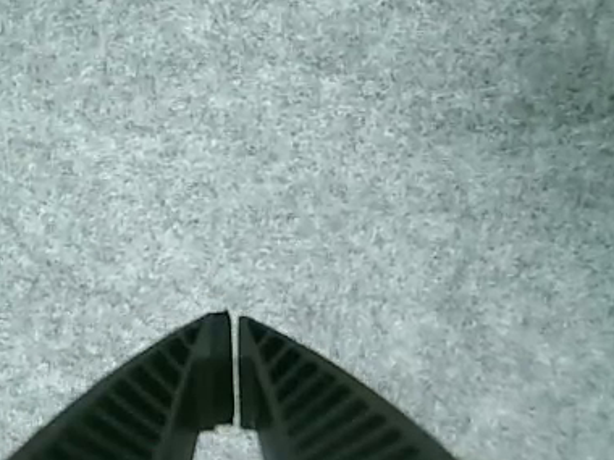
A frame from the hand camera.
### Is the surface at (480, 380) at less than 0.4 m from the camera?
Yes

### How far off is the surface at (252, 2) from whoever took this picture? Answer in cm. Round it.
21 cm

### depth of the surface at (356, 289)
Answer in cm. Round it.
21 cm

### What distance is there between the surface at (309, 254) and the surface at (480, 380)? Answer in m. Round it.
0.06 m

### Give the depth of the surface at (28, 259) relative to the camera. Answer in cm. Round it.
22 cm

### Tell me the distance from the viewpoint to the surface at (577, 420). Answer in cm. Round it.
21 cm

